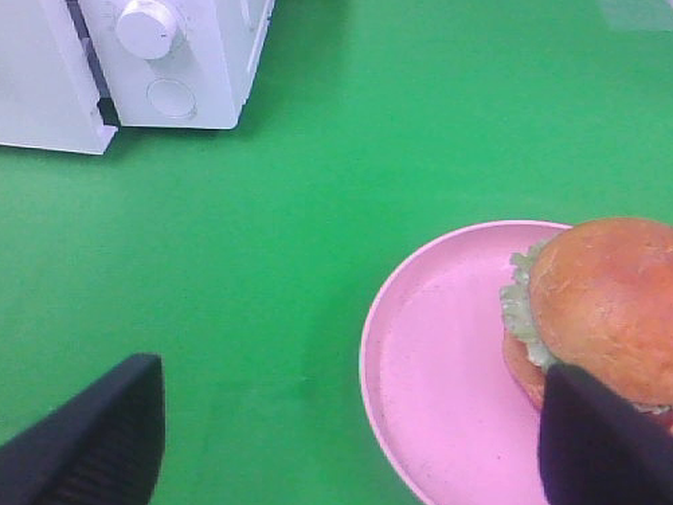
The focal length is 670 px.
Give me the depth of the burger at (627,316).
297 mm
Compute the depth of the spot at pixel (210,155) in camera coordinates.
515 mm
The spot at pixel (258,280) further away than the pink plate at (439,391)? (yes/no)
Yes
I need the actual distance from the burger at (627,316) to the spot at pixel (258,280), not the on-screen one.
228 mm
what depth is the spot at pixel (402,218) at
465 mm
